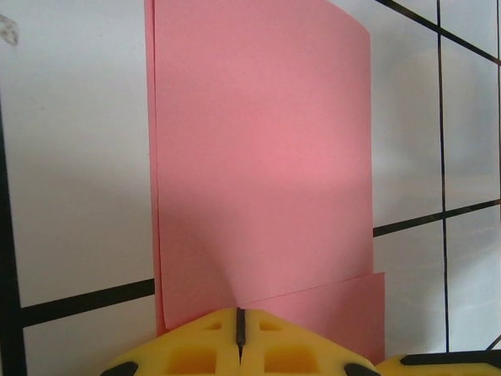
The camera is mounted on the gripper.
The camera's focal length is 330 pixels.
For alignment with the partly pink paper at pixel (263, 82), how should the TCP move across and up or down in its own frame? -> right: 0.7 cm, then up: 6.0 cm
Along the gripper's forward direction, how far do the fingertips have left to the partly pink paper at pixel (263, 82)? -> 4.0 cm
